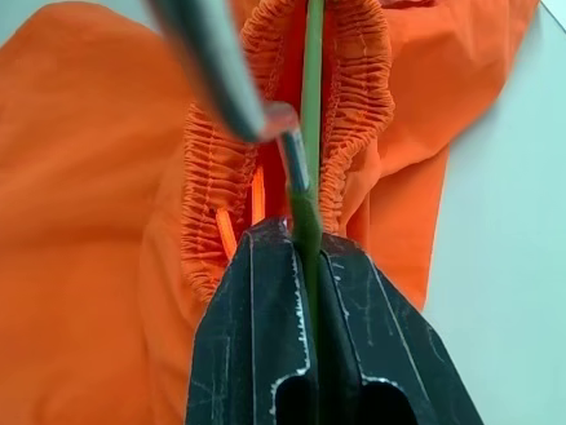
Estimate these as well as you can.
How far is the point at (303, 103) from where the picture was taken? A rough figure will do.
4in from the camera.
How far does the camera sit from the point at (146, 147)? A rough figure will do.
I'd say 10in.
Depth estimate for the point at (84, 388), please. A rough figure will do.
Maybe 7in.
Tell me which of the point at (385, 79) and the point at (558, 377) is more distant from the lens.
The point at (558, 377) is more distant.
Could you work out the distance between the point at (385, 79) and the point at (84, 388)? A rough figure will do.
It's about 6in.
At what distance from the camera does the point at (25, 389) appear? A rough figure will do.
It's roughly 7in from the lens.
